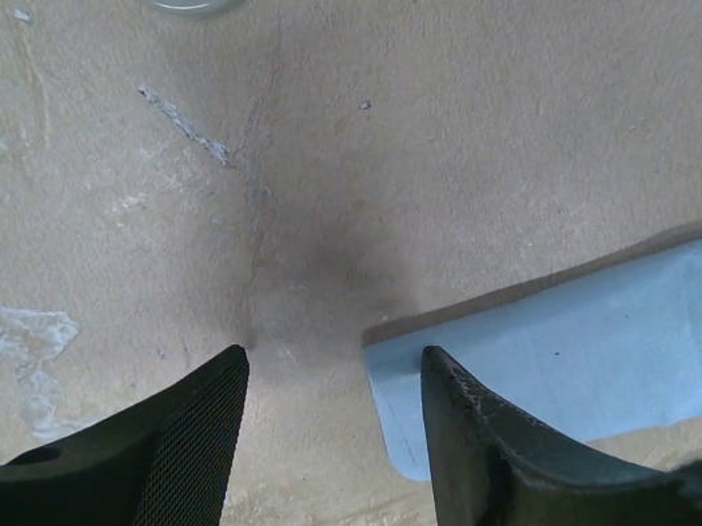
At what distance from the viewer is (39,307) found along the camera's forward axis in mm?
147

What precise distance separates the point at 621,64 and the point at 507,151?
34 mm

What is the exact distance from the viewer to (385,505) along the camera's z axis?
0.19 metres

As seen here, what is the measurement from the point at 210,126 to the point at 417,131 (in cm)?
5.2

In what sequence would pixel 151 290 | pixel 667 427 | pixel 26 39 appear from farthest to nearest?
pixel 667 427 → pixel 151 290 → pixel 26 39

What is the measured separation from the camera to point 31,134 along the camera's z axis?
0.13 metres

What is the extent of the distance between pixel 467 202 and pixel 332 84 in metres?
0.05

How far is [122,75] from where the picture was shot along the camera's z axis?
0.404ft

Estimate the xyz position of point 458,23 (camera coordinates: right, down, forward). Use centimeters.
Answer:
(2.5, -5.7, 12.2)

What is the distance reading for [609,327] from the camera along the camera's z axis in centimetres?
15.9

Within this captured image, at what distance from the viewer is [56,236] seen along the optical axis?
0.454ft

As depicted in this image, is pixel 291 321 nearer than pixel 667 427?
Yes

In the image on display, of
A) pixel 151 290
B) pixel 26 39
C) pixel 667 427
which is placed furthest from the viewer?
pixel 667 427

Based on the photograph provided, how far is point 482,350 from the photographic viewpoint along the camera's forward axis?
15.9 centimetres

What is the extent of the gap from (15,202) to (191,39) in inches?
2.46

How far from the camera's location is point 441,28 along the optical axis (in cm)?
12.3

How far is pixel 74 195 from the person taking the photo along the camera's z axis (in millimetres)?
134

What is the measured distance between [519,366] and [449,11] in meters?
0.10

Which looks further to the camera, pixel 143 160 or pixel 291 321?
pixel 291 321

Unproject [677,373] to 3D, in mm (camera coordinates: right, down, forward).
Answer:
(109, 37, 169)

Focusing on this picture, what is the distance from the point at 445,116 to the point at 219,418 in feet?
0.30

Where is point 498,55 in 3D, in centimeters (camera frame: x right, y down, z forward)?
(3.6, -5.0, 12.6)

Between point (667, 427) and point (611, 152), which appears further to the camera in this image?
point (667, 427)
